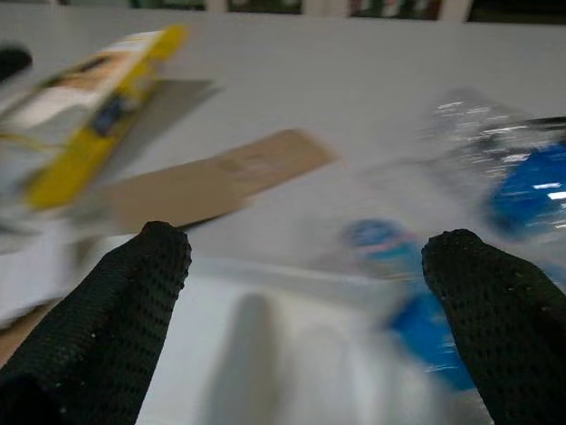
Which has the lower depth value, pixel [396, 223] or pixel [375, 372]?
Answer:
Pixel [375, 372].
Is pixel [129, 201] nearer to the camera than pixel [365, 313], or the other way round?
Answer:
Pixel [365, 313].
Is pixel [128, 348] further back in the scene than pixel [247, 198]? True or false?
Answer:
False.
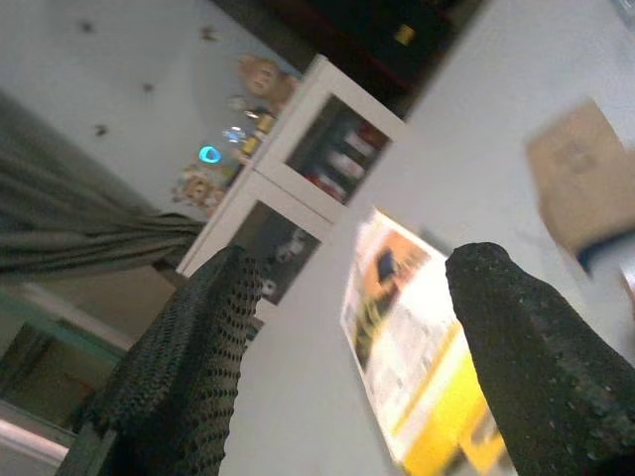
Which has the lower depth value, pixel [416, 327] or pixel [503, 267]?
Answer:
Pixel [503, 267].
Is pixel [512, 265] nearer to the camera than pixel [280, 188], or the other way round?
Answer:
Pixel [512, 265].
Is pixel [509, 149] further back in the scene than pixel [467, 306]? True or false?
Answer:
True.
